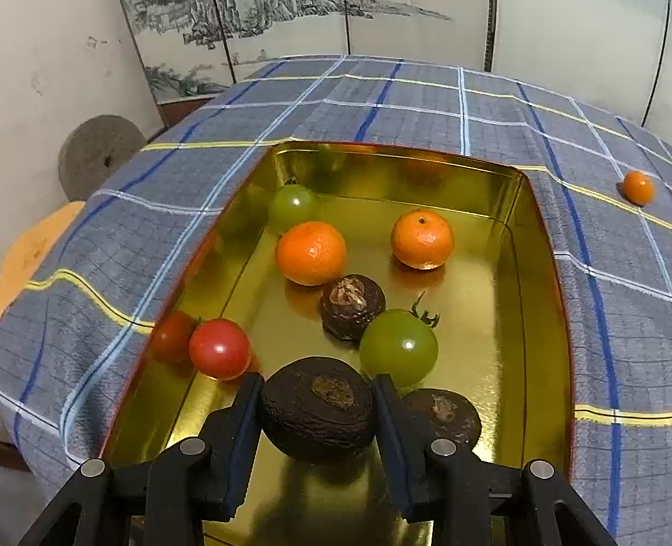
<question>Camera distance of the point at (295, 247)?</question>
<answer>182 millimetres</answer>
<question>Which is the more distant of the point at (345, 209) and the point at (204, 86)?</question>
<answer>The point at (204, 86)</answer>
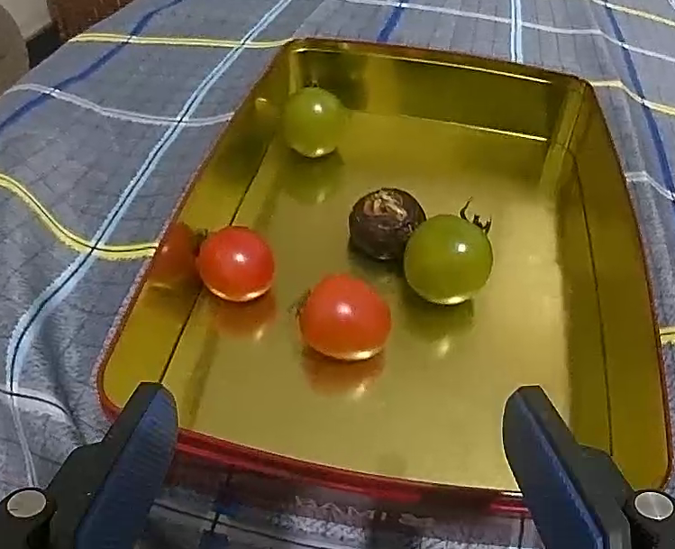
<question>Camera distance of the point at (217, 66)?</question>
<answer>371 millimetres</answer>
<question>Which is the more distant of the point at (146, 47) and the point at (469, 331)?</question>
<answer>The point at (146, 47)</answer>
